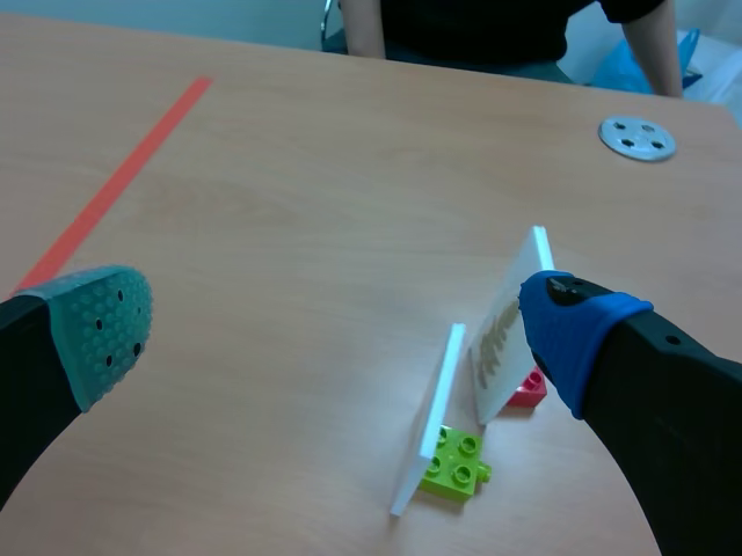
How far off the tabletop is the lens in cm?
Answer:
It's 27.2 centimetres up.
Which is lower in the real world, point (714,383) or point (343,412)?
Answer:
Point (343,412) is lower.
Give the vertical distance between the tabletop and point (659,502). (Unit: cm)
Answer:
It's 19.1 centimetres up.
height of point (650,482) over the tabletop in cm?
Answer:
It's 19.1 centimetres up.
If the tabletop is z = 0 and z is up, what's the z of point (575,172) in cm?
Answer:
It's 0.0 centimetres up.
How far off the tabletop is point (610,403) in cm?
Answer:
It's 19.0 centimetres up.
